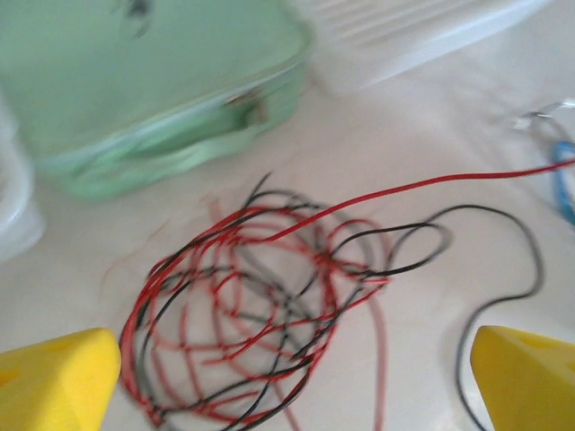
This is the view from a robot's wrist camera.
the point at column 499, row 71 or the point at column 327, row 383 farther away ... The point at column 499, row 71.
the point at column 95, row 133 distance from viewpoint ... 10 inches.
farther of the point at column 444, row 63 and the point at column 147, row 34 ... The point at column 444, row 63.
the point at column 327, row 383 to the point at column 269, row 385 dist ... 2 inches.
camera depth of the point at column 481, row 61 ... 16 inches.
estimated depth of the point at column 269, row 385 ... 11 inches.
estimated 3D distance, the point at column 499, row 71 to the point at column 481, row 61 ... 1 inch.
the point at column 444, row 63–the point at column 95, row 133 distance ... 15 inches.
